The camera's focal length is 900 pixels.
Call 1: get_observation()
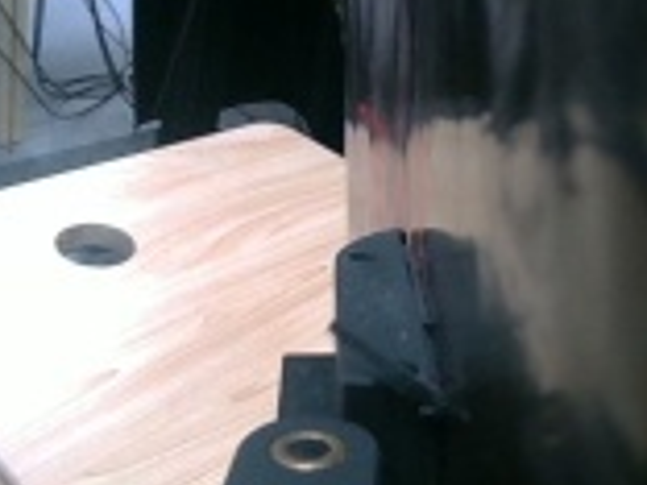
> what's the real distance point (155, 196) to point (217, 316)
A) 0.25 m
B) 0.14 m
B
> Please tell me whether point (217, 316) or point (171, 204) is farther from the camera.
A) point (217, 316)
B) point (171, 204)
B
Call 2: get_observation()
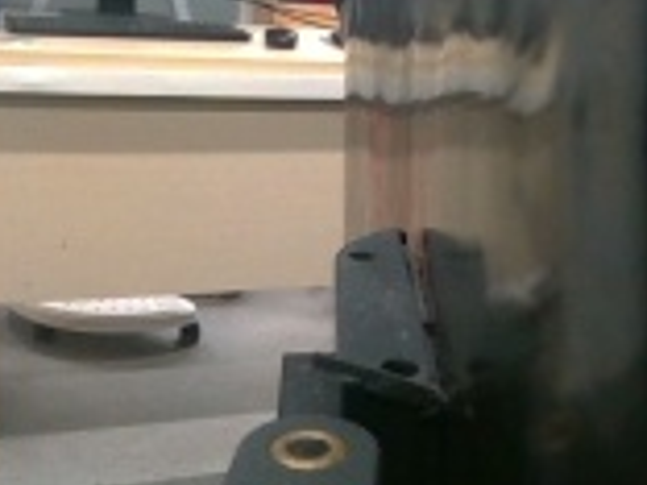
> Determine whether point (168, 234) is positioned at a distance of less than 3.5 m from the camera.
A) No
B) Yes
B
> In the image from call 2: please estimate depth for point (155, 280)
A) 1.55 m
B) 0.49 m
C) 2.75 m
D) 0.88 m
A
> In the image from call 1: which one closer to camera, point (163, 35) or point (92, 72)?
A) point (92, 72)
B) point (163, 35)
B
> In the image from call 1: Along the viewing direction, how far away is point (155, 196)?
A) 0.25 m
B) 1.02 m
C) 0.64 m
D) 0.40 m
C
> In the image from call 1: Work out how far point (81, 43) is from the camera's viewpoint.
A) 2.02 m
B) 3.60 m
A
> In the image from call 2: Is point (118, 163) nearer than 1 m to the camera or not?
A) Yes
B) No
B
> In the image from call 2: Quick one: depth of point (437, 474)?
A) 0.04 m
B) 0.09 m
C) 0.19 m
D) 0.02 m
B
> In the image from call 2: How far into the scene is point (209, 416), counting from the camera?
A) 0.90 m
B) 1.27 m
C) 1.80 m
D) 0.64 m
C
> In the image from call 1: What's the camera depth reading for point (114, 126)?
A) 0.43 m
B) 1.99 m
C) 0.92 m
B
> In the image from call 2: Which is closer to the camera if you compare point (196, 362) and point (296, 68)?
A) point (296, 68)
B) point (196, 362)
A
